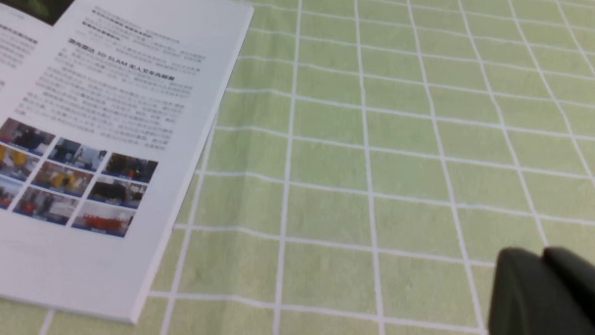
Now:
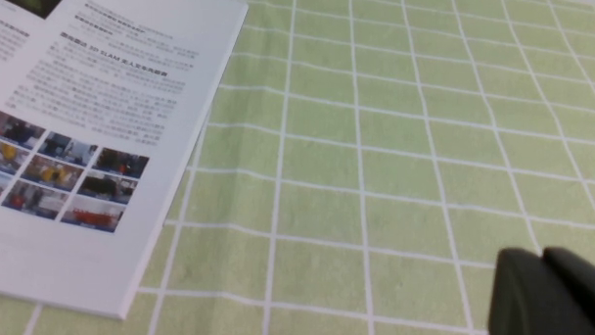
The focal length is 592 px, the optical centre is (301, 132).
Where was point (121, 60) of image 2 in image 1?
[129, 65]
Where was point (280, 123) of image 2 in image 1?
[287, 126]
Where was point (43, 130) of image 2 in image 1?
[53, 137]
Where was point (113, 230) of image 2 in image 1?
[123, 235]
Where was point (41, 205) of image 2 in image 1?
[52, 211]
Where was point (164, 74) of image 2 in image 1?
[172, 79]
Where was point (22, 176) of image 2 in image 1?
[33, 183]
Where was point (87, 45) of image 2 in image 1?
[95, 51]
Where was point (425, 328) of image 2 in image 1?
[435, 329]
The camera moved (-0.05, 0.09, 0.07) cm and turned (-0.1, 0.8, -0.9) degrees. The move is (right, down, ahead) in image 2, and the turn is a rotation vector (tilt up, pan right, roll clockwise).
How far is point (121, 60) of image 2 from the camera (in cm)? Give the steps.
Match in image 1: (129, 65)
Lens distortion: small
Corrected for the turn = (129, 65) rotated by (0.1, -0.8, 0.9) degrees = (121, 61)
Parallax in y = 61 - 60 = 1 px, too small to triangulate
Depth: about 39.4 cm
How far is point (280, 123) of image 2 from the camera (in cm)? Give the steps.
Match in image 1: (287, 126)
Lens distortion: small
Corrected for the turn = (287, 126) rotated by (0.1, -0.8, 0.9) degrees = (279, 125)
Parallax in y = 125 - 123 = 2 px, too small to triangulate
Depth: about 37.4 cm
